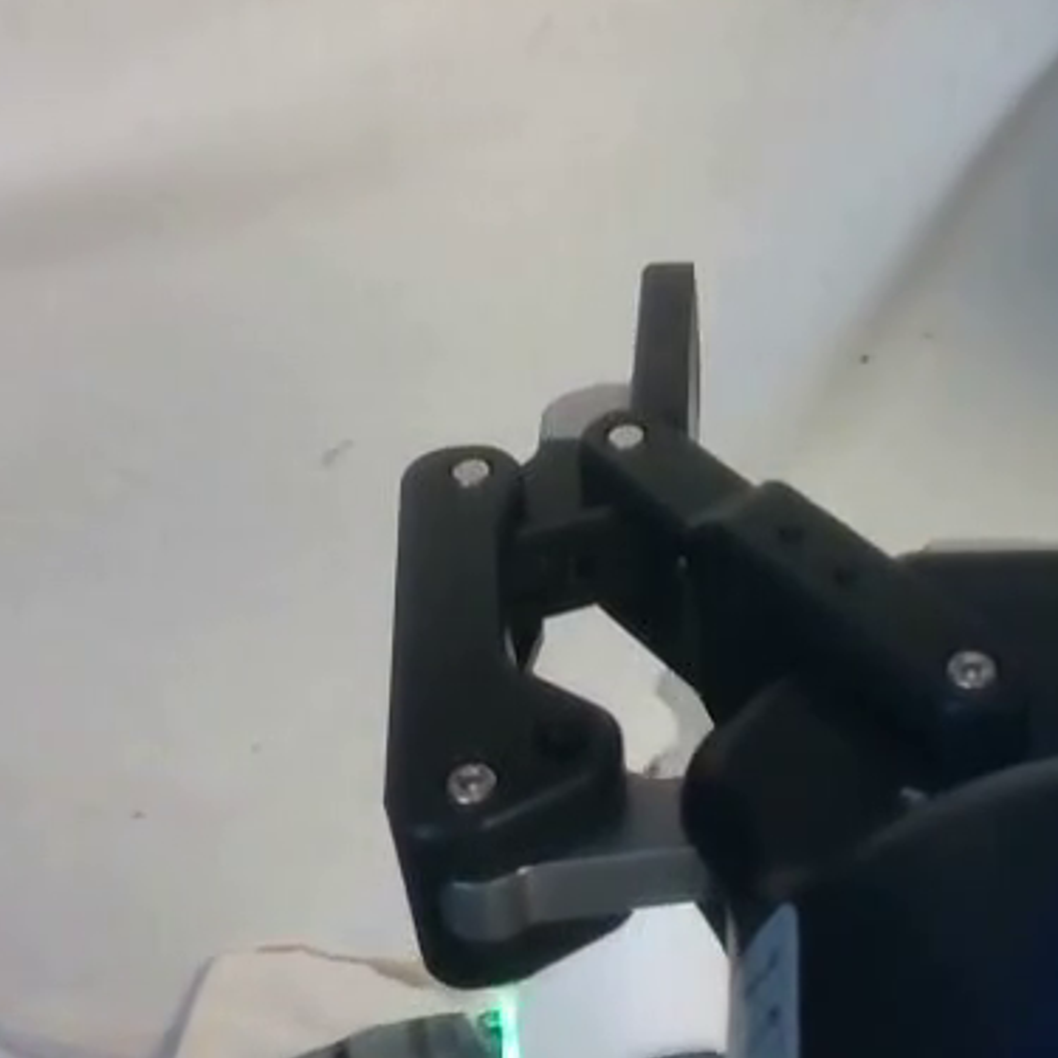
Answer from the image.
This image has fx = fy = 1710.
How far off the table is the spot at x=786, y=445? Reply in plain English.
It's 0.016 m up.
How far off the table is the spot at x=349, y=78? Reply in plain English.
It's 0.016 m up.
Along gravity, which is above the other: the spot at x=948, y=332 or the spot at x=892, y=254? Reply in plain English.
It's the spot at x=892, y=254.
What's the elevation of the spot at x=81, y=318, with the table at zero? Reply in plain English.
Its height is 0.016 m.
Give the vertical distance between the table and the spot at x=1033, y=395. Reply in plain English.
Its height is 0.000 m.
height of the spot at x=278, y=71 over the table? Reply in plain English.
It's 0.017 m up.
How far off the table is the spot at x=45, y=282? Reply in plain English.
Its height is 0.017 m.
